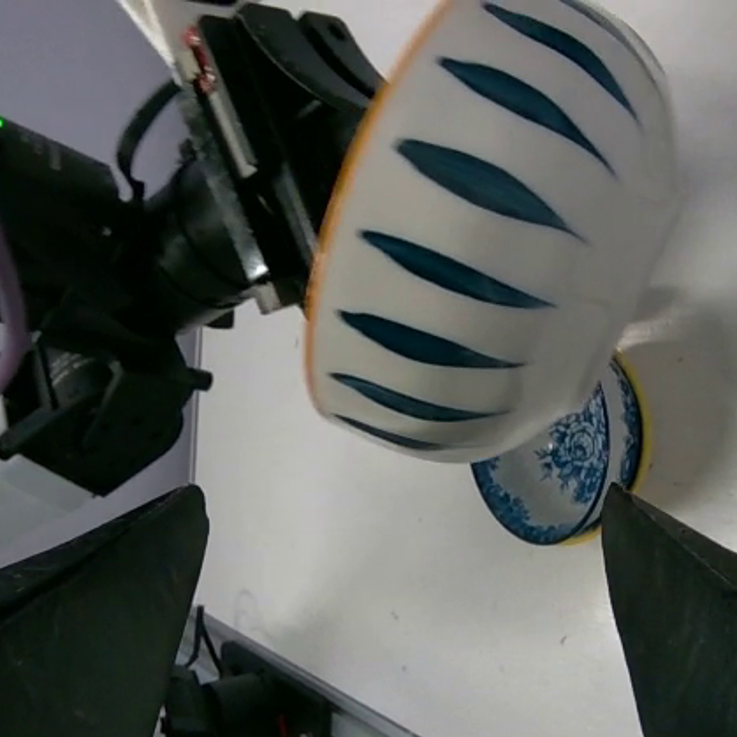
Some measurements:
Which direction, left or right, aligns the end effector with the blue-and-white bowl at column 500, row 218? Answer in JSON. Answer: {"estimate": "right"}
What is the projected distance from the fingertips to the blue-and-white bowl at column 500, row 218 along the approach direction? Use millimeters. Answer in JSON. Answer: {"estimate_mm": 20}
